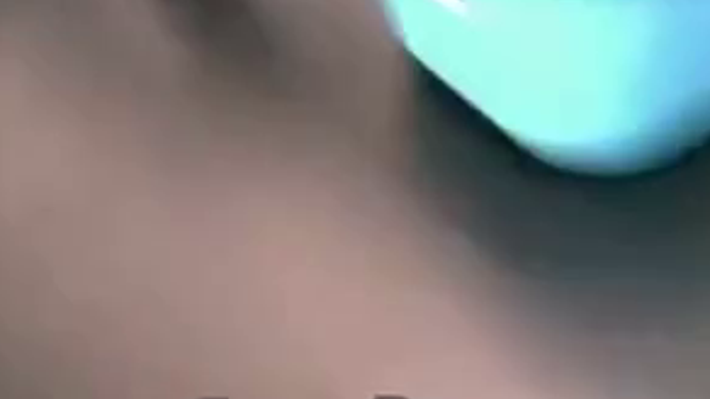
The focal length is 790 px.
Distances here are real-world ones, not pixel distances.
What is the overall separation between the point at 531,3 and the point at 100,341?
155 millimetres

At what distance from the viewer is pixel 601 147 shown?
23.9 centimetres

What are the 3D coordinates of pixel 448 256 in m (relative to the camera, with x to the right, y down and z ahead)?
(0.026, 0.017, 0.239)

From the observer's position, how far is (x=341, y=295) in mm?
236

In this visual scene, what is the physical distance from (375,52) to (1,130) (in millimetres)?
157

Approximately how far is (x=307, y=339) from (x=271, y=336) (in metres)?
0.01

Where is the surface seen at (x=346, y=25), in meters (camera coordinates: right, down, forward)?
(-0.005, -0.067, 0.321)

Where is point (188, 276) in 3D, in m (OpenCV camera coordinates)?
(-0.054, 0.025, 0.251)

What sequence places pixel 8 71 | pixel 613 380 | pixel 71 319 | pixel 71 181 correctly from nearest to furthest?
pixel 613 380
pixel 71 319
pixel 71 181
pixel 8 71

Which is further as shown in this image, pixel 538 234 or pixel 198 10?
pixel 198 10

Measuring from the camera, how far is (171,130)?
30.0 centimetres

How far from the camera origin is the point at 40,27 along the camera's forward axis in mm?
364

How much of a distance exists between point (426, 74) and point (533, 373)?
0.406 feet

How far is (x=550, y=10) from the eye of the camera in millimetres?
208

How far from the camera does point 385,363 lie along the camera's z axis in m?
0.22

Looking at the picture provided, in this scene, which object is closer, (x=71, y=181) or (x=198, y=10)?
(x=71, y=181)

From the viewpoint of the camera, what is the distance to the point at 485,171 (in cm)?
25.9

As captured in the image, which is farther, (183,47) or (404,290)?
(183,47)

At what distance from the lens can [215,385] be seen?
22.2 cm

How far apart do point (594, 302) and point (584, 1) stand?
7.7 cm

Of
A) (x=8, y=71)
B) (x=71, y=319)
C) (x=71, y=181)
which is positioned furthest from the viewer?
(x=8, y=71)

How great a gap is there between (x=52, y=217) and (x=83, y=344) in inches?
2.44

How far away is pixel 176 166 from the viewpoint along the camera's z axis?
28.6 cm
